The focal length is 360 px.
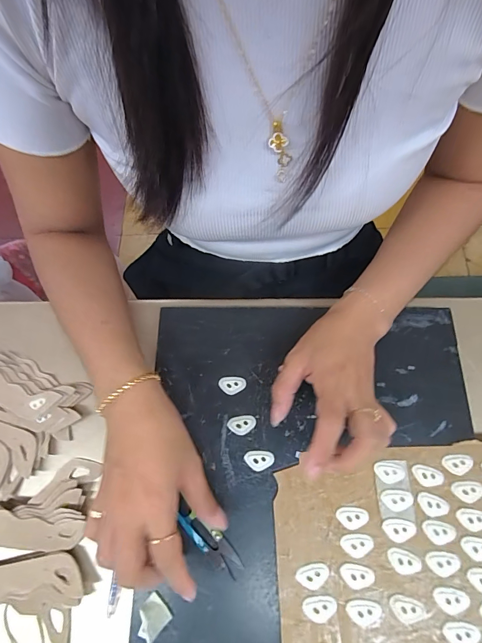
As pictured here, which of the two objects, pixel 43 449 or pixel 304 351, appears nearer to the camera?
pixel 304 351

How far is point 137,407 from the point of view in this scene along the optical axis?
27.5cm

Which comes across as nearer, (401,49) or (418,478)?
(401,49)

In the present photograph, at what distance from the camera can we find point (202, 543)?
1.000ft

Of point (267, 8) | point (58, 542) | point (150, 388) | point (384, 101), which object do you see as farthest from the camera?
point (58, 542)

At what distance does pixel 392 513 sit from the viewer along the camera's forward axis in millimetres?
303

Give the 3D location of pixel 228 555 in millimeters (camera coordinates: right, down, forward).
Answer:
(-10, 196, 302)

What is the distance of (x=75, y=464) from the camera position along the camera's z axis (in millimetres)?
356

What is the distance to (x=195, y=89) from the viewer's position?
0.673 ft

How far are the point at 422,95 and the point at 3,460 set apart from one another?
46.0 centimetres

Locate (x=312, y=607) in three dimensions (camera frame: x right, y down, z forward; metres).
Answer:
(0.056, 0.223, 0.280)

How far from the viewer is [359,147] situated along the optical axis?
238 millimetres

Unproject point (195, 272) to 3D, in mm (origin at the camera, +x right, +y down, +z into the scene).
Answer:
(-55, -60, 438)

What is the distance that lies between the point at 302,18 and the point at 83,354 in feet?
0.918

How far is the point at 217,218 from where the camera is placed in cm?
27.8

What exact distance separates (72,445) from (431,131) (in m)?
0.410

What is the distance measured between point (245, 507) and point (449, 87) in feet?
1.128

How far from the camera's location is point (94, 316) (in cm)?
31.0

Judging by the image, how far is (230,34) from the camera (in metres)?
0.186

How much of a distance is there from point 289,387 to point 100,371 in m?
0.157

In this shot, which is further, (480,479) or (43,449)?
(43,449)

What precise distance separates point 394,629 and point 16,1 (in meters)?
0.463

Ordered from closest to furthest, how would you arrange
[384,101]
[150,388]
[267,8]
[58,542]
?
[267,8] → [384,101] → [150,388] → [58,542]
